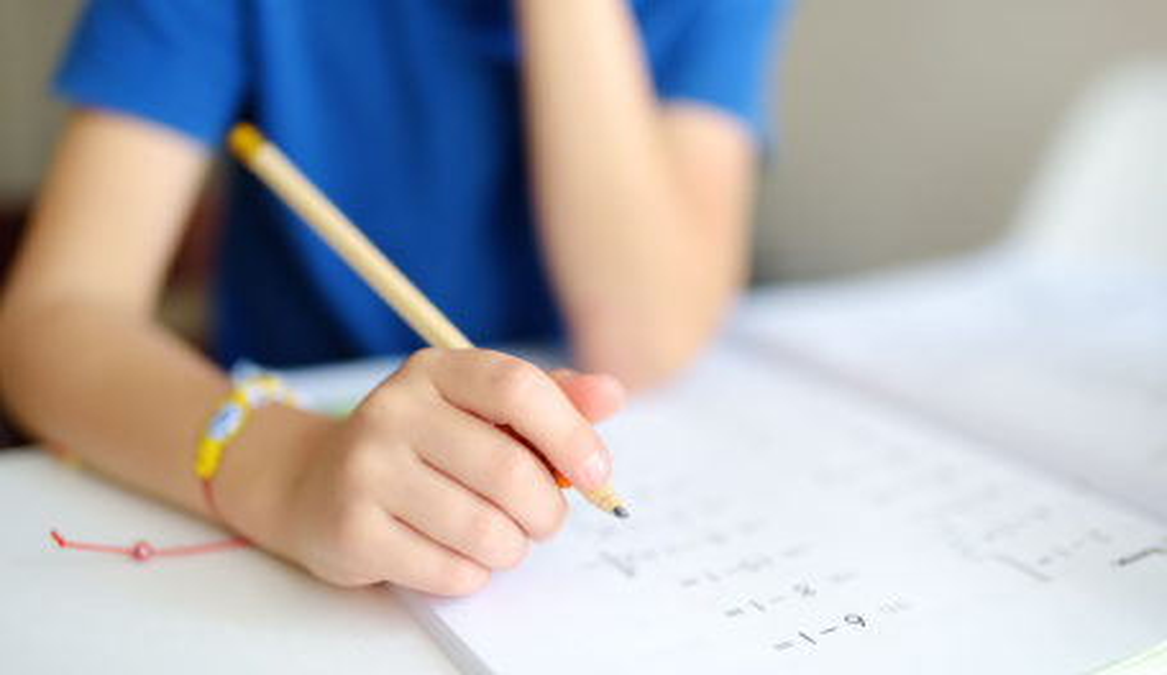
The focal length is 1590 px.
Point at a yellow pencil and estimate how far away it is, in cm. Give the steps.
Pixel: (364, 256)
Endpoints: (236, 129), (625, 517)
Span in pixels = sqrt((625 - 236)^2 + (517 - 129)^2) = 549 px
True span ≈ 16.5 cm
Depth = focal length * true span / span in pixels = 1590 * 16.5 / 549 = 47.8 cm
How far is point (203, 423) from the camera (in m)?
0.486
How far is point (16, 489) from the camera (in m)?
0.504
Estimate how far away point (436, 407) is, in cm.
41.8
